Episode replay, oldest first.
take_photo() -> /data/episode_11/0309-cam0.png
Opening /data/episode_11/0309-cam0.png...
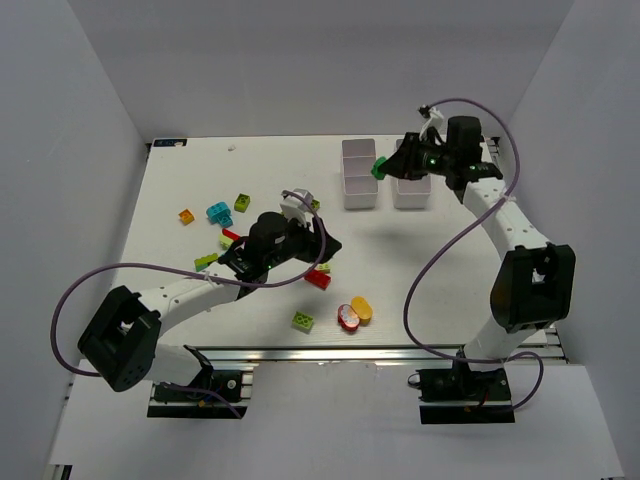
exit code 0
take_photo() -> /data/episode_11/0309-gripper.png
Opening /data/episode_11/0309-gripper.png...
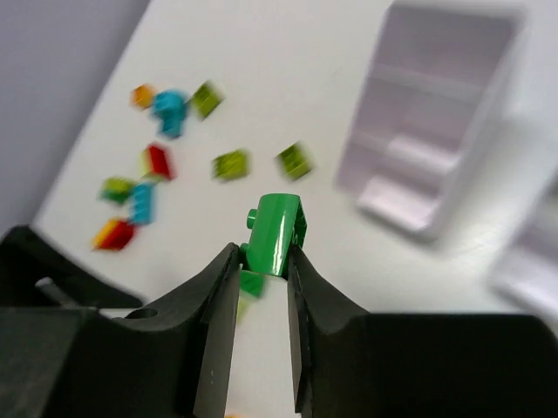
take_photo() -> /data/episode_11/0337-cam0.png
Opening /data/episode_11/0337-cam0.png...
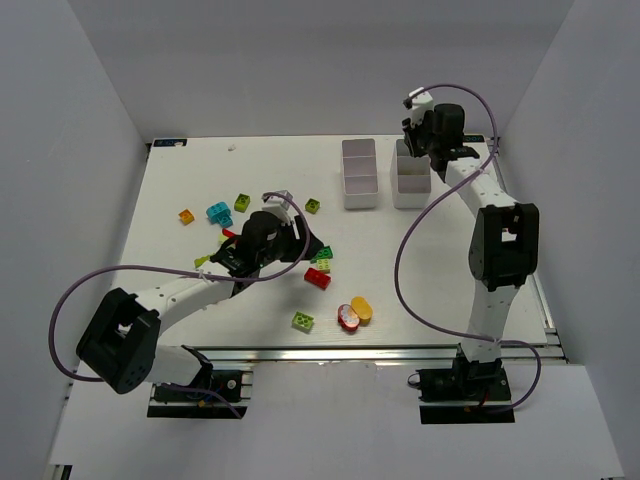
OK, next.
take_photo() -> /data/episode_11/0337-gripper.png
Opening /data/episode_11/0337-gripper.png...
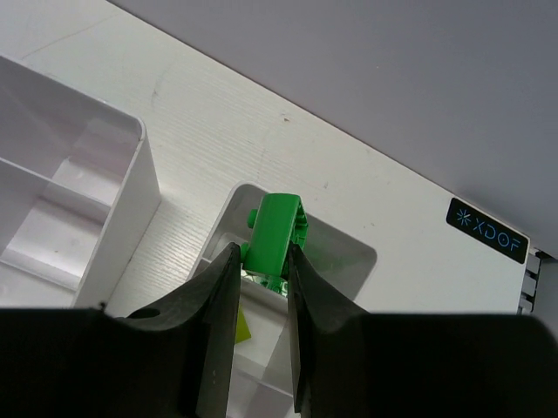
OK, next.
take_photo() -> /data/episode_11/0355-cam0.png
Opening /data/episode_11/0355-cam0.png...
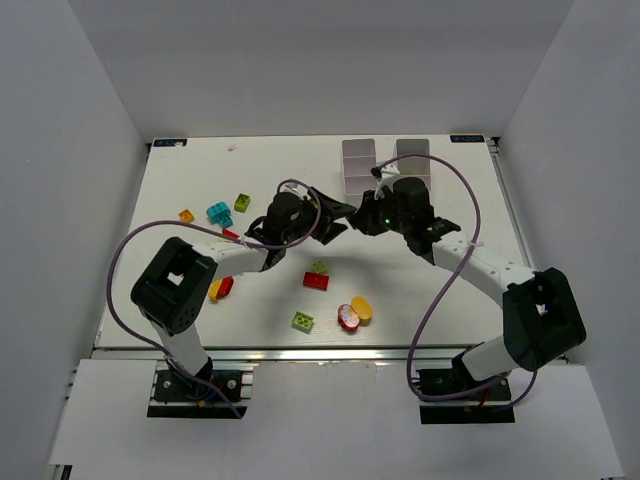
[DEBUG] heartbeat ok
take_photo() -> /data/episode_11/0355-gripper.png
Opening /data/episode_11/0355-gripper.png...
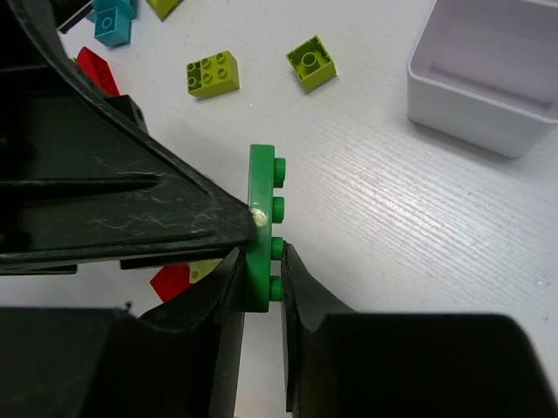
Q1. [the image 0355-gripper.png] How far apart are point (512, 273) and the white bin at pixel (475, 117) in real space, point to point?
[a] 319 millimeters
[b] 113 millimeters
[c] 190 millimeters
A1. b

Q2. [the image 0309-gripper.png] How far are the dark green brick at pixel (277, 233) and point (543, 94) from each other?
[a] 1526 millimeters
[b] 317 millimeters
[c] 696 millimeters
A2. b

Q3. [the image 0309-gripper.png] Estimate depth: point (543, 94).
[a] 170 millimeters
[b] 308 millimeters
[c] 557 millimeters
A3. b

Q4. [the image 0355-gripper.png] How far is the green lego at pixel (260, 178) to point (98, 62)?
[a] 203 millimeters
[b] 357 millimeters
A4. b

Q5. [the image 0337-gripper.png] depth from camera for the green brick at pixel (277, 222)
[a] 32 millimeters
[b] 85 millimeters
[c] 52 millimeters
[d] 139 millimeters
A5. d

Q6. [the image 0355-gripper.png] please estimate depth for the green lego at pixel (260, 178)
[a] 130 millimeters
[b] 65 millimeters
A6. a

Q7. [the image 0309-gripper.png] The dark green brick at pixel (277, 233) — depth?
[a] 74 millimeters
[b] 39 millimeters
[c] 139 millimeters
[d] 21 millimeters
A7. c

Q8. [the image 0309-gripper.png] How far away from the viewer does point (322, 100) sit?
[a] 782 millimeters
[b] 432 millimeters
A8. b

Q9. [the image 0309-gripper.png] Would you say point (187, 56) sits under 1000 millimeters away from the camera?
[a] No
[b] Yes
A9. b

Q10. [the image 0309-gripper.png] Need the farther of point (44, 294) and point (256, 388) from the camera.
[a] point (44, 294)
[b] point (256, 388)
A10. b

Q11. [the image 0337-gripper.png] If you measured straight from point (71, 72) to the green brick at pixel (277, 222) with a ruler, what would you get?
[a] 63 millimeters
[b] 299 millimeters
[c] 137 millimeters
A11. b

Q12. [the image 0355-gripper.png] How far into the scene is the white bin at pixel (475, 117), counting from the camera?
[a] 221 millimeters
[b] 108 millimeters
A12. a

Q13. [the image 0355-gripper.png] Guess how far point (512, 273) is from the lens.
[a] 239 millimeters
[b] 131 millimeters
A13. a

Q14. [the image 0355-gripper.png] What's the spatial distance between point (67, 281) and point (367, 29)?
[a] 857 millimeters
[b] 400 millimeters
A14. b

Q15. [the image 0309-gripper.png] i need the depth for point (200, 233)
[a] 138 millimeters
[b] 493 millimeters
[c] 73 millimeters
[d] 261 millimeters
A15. b

